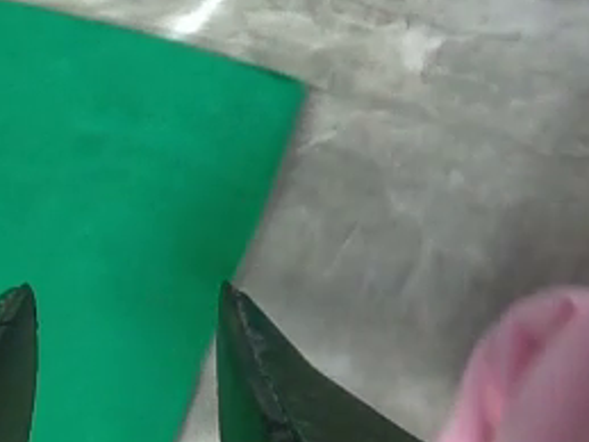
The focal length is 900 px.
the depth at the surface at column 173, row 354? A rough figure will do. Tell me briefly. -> The camera is 189 mm from the surface at column 173, row 354.
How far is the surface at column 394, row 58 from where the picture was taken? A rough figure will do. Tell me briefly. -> Around 171 mm.
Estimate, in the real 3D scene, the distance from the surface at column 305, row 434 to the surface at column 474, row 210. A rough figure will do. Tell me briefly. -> I get 102 mm.
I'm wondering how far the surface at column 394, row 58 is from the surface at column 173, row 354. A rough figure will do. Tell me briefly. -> My estimate is 75 mm.
